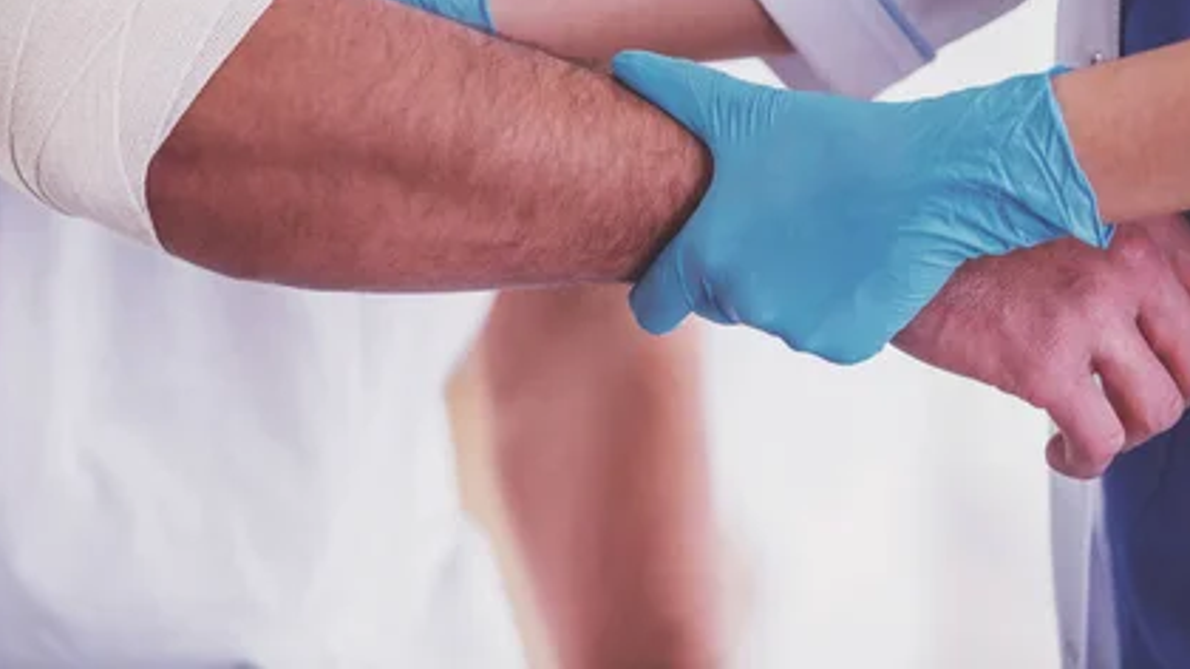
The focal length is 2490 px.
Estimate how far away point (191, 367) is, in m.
1.174
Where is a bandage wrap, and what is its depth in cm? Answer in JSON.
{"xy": [21, 4], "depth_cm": 95.2}
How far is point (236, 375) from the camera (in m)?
1.181
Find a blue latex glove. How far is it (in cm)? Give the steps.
Pixel: (854, 205)
Endpoints: (650, 267), (1080, 177)
Size in the image = √((1080 - 650)² + (267 - 177)²) = 439 px
Actual size ≈ 17.4 cm
Depth = focal length × actual size / size in the image = 2490 × 17.4 / 439 = 98.7 cm
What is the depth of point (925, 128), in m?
0.994
